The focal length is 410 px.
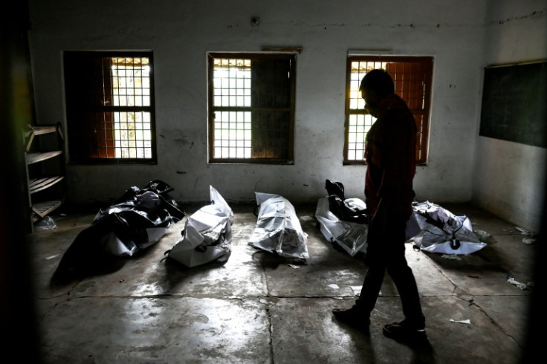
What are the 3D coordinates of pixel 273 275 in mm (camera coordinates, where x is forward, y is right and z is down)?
(3516, -3, 800)

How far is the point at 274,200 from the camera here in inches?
198

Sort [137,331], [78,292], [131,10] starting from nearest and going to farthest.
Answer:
[137,331] → [78,292] → [131,10]

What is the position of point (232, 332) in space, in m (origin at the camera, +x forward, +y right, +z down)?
(2.62, -0.26, 0.95)

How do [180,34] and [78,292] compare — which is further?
[180,34]

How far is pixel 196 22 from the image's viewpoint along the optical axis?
550cm

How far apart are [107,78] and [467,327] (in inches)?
204

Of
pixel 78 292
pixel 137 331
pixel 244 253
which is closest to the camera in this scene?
pixel 137 331

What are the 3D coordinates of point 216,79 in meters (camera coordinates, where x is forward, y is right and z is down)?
(5.71, -0.79, -1.42)

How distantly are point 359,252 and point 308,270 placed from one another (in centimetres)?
62

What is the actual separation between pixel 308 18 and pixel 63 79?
3393 millimetres

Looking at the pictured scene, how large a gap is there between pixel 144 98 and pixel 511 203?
195 inches

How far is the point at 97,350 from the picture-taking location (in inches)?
95.0

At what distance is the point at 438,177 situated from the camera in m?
5.98

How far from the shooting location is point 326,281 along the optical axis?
3443 millimetres

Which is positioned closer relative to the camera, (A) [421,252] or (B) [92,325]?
(B) [92,325]

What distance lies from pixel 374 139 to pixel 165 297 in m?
1.91

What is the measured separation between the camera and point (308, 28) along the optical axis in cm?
558

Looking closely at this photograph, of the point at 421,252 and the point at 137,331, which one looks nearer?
the point at 137,331

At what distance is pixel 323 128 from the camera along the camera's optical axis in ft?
19.1

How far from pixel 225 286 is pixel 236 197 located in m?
2.67

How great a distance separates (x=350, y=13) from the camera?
5574mm

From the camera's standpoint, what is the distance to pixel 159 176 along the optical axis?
19.0ft
